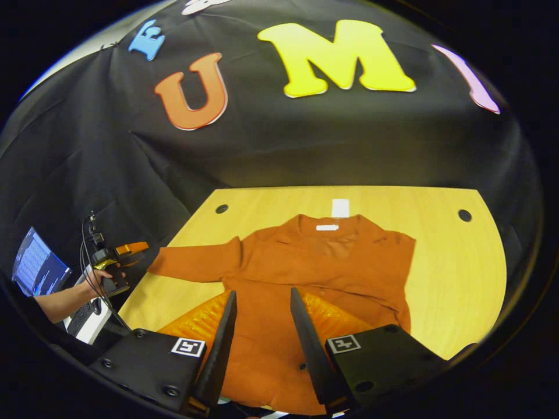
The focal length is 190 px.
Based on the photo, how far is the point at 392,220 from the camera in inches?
17.72

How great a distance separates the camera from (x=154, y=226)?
0.84m

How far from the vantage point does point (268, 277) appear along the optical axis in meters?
0.41

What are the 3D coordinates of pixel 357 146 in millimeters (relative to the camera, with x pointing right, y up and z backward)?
(228, 204, -482)

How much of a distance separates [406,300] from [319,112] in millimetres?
547

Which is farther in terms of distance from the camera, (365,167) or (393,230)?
(365,167)

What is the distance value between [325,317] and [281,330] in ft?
0.83

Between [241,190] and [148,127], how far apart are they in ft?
1.75

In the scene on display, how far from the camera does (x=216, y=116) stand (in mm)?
514

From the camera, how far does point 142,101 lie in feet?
1.52

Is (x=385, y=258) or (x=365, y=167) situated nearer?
(x=385, y=258)

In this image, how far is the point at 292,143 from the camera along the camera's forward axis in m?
0.54

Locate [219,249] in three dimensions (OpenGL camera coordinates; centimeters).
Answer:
(-17.6, -13.7, -52.5)

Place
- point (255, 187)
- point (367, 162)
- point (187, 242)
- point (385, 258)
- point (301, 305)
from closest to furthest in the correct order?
point (301, 305) < point (385, 258) < point (367, 162) < point (187, 242) < point (255, 187)

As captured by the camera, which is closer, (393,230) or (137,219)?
(393,230)

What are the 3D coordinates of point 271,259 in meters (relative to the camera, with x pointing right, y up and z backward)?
(-0.018, -0.142, -0.450)

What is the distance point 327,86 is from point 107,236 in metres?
1.20

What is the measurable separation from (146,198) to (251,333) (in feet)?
2.83

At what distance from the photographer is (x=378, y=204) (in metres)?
0.52

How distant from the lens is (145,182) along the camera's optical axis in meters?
0.74

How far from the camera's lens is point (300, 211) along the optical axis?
584mm

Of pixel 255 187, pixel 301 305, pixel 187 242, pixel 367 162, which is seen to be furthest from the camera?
pixel 255 187

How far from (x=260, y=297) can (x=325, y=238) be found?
0.765ft
